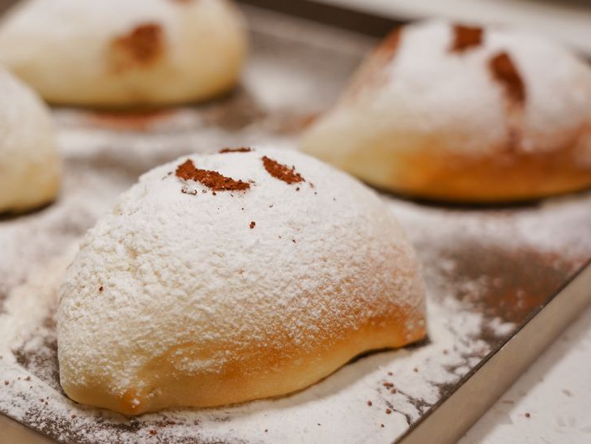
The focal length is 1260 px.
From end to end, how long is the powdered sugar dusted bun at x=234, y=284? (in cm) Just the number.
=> 9.5
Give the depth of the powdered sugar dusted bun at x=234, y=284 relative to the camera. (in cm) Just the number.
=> 32.5
